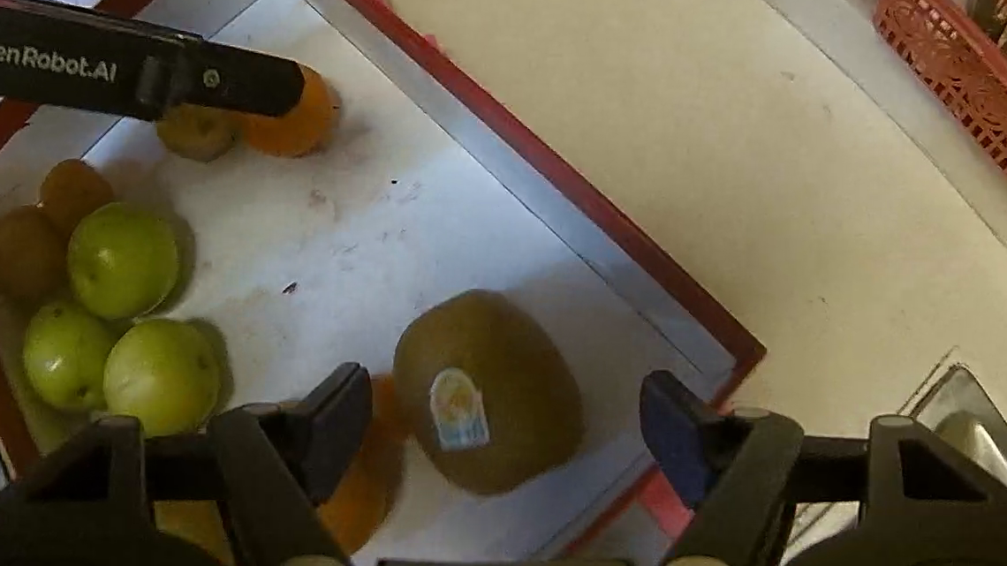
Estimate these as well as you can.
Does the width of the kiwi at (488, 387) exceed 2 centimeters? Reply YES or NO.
YES.
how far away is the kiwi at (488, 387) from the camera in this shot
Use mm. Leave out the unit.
191
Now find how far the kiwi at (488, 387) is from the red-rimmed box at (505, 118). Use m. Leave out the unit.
0.086
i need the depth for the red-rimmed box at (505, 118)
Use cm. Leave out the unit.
21.6
